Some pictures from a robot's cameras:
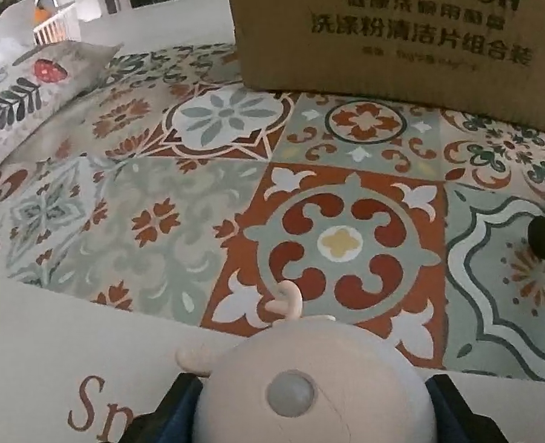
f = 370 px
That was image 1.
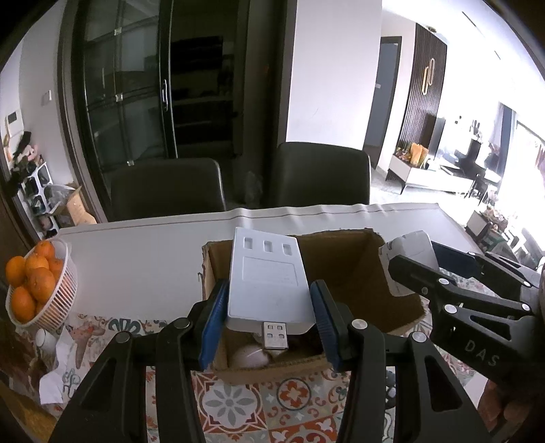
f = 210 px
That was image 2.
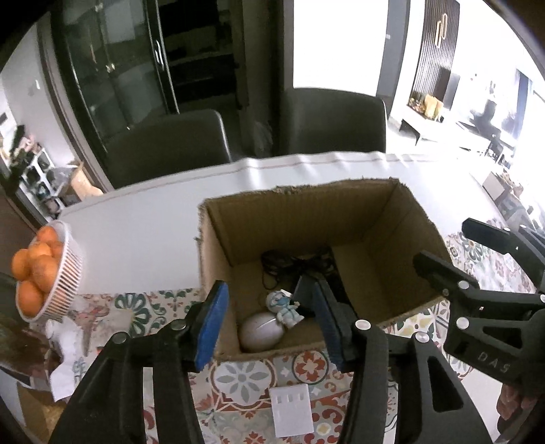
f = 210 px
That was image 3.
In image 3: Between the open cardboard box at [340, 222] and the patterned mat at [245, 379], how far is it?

0.246 m

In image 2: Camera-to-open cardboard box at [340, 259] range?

0.304 m

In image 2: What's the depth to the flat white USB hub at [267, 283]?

0.117 m

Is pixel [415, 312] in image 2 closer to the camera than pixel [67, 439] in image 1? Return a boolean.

false

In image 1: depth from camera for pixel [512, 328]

0.119 m

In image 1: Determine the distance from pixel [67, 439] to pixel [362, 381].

0.118 m

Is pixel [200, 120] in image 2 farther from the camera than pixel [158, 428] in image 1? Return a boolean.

true

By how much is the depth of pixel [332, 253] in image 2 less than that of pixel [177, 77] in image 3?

1.728 m

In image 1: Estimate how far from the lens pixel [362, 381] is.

0.086 m

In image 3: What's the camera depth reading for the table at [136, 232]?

0.371 m

